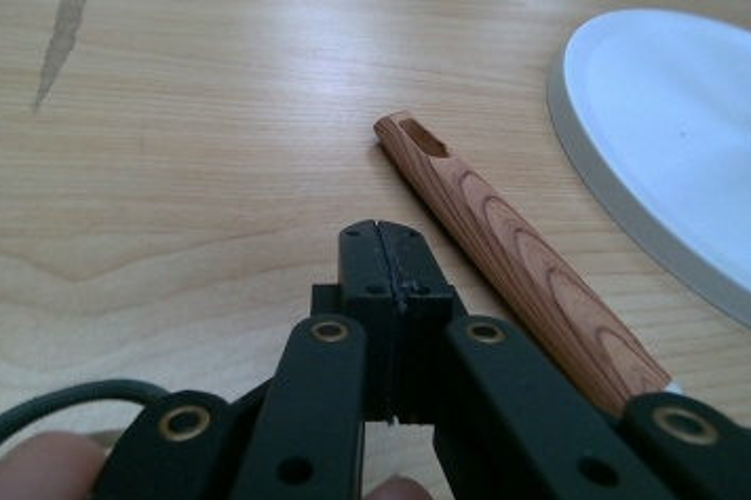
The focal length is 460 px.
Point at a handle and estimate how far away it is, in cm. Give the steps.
Location: (507, 254)
Edges: (491, 282), (541, 237)
Span in pixels = √((541 − 491)² + (282 − 237)²) = 67 px
Physical span ≈ 2.0 cm
Depth = focal length × physical span / span in pixels = 460 × 2.0 / 67 = 13.7 cm
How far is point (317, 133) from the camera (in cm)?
17.1
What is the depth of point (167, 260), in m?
0.13
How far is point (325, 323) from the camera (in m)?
0.08
